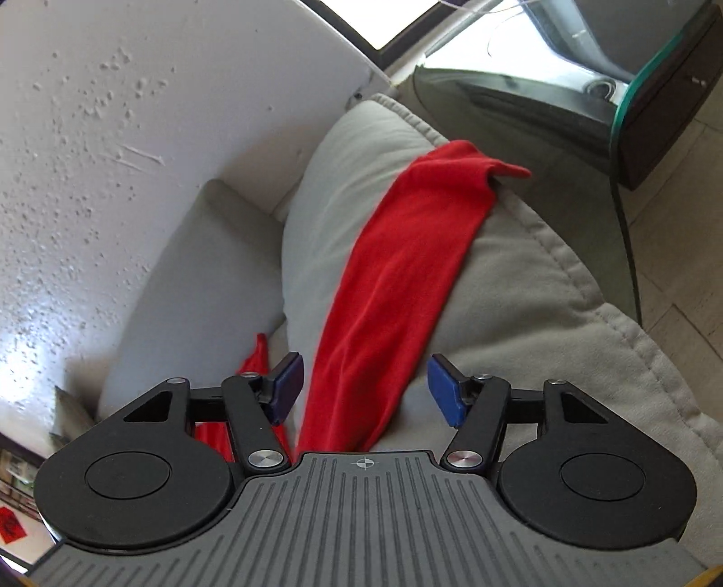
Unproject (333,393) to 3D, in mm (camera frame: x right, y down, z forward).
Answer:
(-26, 74, 225)

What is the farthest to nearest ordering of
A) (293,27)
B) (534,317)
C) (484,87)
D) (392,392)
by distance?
(293,27), (484,87), (392,392), (534,317)

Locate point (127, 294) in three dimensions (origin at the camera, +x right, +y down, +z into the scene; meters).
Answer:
(-0.587, 0.017, 0.660)

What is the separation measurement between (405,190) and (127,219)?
61.7 centimetres

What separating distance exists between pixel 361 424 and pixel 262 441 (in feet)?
0.480

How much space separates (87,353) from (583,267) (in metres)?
1.139

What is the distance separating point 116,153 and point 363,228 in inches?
22.30

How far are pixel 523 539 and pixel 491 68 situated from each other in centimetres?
48.8

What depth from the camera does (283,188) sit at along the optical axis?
613 millimetres

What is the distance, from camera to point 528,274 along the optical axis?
0.173 meters

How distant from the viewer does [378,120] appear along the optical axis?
36.8 cm

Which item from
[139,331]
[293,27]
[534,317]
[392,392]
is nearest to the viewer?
[534,317]

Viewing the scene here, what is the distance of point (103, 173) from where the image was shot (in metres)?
0.485

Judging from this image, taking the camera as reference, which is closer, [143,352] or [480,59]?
[480,59]

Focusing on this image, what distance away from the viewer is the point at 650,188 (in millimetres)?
501

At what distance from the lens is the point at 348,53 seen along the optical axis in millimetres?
485

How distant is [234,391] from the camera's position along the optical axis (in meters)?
0.086

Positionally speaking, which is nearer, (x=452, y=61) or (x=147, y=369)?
(x=452, y=61)

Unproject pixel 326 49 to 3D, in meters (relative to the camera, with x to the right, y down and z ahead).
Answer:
(-0.077, -0.408, 0.473)

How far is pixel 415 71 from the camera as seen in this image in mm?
535

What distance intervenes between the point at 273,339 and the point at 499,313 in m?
0.435

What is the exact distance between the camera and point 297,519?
4.1cm
